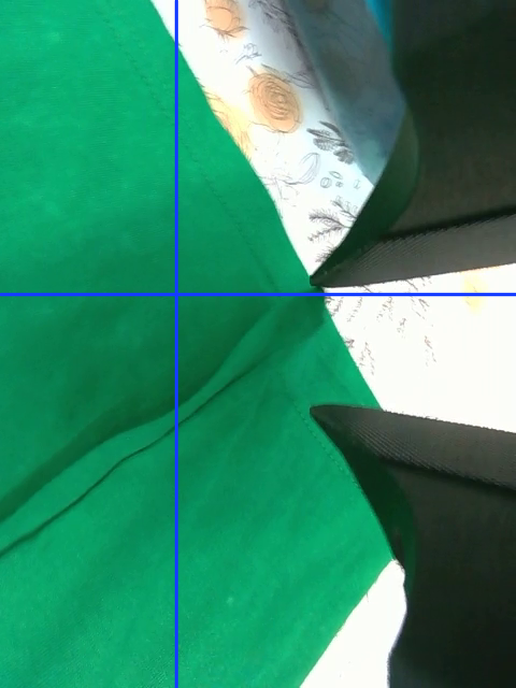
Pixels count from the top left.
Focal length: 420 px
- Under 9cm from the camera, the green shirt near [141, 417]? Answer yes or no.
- no
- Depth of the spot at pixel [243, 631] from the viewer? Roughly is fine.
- 15cm
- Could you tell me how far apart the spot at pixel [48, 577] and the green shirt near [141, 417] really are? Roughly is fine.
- 5cm
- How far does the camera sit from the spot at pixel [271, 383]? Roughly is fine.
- 17cm
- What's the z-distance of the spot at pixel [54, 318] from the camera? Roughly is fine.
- 13cm
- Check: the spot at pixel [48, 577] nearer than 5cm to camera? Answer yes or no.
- no
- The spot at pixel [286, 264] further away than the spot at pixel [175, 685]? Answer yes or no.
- yes
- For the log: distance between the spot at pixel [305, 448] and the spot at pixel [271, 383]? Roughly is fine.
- 3cm
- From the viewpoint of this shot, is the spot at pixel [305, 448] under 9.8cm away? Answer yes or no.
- no
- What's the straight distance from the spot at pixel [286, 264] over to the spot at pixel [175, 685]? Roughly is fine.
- 15cm
